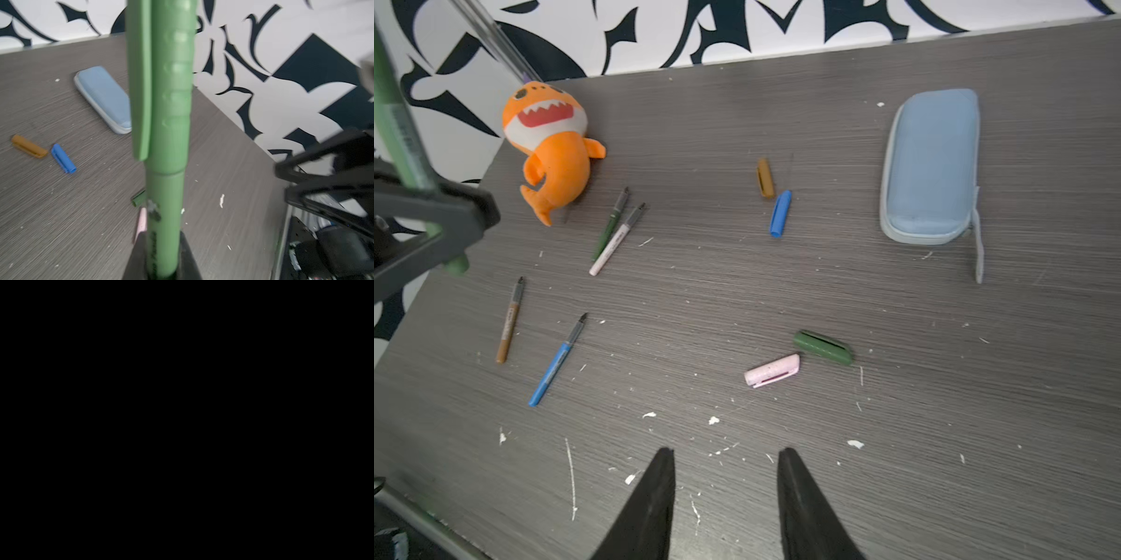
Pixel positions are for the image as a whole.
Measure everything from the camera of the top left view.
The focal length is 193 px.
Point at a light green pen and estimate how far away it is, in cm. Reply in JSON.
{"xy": [164, 207], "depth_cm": 5.5}
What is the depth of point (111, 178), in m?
0.366
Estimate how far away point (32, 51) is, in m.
0.463
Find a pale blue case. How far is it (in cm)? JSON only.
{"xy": [103, 100], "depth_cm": 41.8}
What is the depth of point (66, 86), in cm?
44.4
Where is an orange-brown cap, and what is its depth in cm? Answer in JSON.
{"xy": [30, 149], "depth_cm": 32.5}
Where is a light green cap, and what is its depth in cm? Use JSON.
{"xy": [174, 72], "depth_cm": 4.4}
